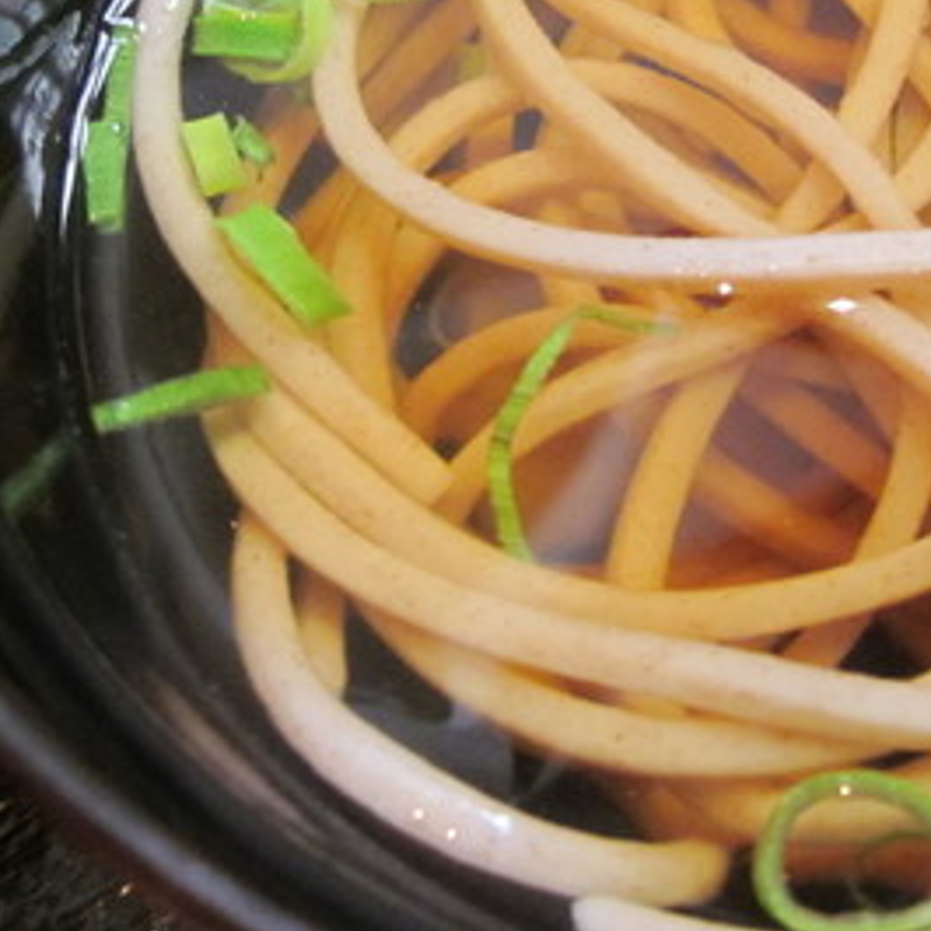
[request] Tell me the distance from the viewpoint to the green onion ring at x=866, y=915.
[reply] About 162 mm
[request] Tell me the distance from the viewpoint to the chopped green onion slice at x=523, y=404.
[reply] About 176 mm
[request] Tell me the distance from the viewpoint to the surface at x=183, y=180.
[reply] About 187 mm
